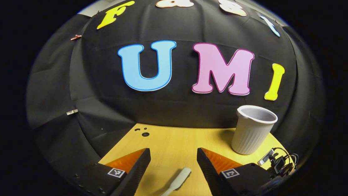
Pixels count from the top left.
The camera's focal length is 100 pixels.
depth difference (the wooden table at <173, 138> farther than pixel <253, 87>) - 5.1 inches
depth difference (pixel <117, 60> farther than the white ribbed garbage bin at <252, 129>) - 5.3 inches
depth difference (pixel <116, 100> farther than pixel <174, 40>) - 6.2 inches
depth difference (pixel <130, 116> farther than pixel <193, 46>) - 8.0 inches
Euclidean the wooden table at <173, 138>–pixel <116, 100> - 17.4 inches
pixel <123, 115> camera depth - 23.7 inches
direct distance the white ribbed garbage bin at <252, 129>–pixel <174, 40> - 22.5 inches
